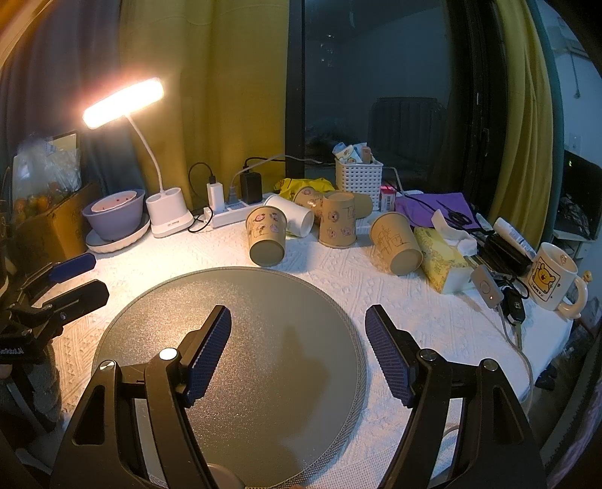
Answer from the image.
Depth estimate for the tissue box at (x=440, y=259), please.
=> About 28.9 centimetres from the camera.
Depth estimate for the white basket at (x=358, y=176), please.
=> About 49.5 centimetres from the camera.
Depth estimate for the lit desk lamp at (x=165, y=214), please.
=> About 46.6 centimetres from the camera.
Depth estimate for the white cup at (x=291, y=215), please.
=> About 40.8 centimetres from the camera.
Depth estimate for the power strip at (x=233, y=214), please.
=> About 49.1 centimetres from the camera.
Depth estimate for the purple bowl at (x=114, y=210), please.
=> About 35.1 centimetres from the camera.
